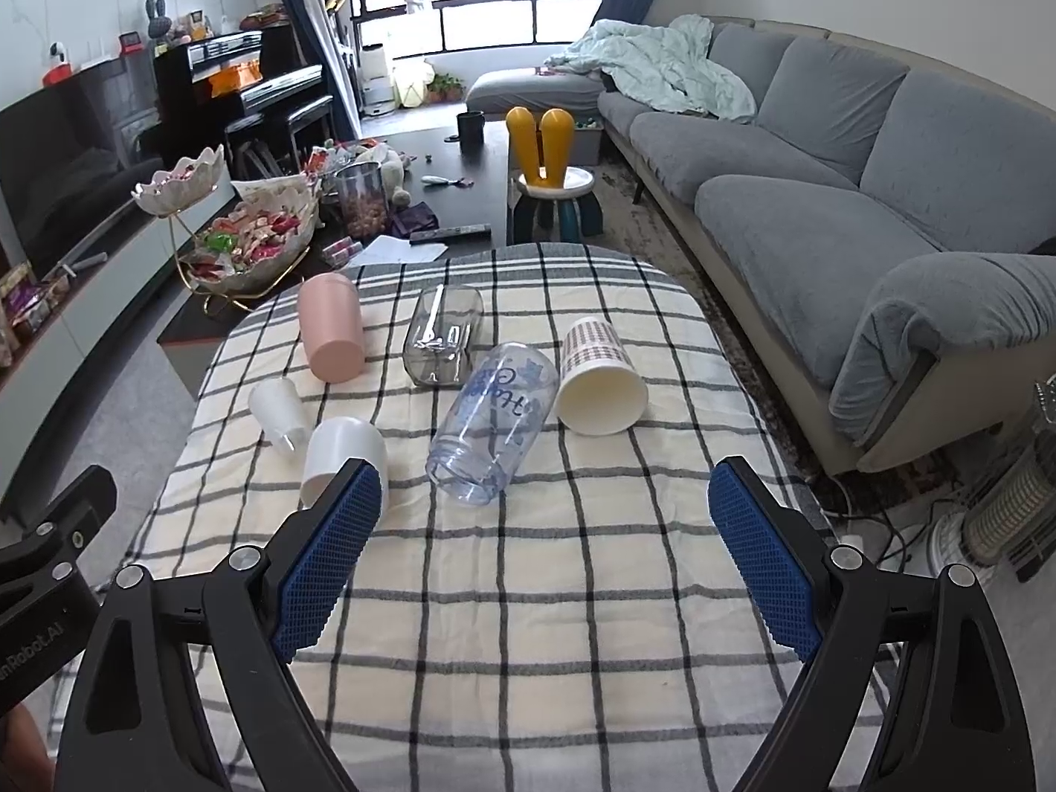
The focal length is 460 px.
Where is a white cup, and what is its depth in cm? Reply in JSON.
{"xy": [275, 403], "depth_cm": 35.5}
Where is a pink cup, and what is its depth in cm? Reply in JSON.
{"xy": [329, 302], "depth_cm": 43.4}
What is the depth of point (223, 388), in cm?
42.7
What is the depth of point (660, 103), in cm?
168.7
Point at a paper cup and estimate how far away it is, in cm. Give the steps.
Pixel: (601, 396)
Endpoints: (562, 372), (644, 382)
Span in pixels = √((644 - 562)² + (382 - 372)²) = 83 px
True span ≈ 6.5 cm
Distance = focal length × true span / span in pixels = 460 × 6.5 / 83 = 36.0 cm
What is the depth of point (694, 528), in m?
0.306
